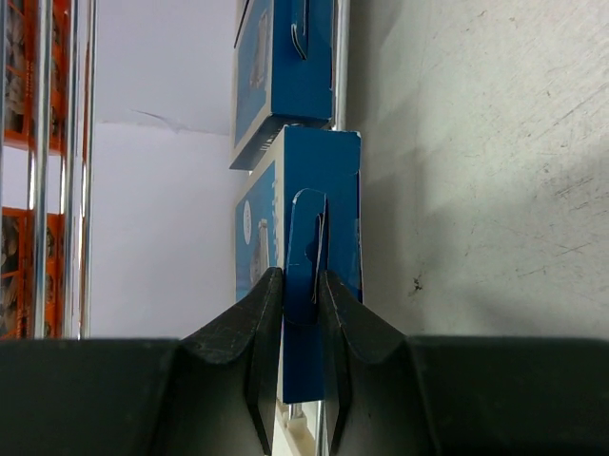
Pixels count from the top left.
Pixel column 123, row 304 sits 54.5 cm from the camera.
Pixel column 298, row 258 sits 14.3 cm from the camera.
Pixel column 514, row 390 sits 3.1 cm from the camera.
